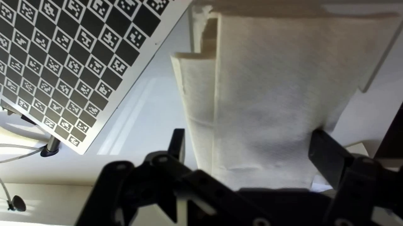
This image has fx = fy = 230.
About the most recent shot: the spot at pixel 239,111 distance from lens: 138 mm.
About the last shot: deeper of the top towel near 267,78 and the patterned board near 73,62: The patterned board.
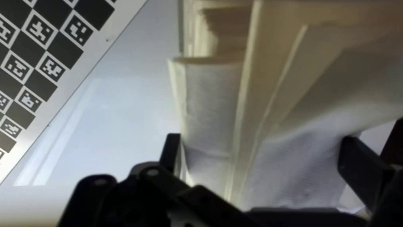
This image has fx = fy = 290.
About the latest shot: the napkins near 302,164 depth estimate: 157 mm.
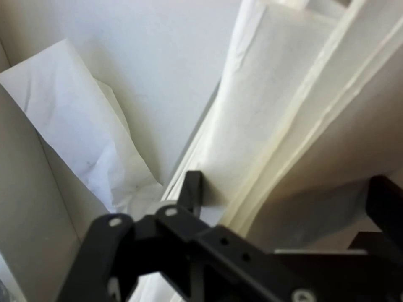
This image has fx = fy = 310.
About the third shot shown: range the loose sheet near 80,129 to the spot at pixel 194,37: 151 mm.
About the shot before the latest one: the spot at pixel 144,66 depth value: 318 mm.
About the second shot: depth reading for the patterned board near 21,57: 209 mm.
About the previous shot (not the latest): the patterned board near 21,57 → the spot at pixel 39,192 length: 335 mm.
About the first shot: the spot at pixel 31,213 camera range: 571 mm.
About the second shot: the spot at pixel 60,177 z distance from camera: 443 mm.
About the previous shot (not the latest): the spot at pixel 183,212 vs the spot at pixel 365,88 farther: The spot at pixel 365,88.
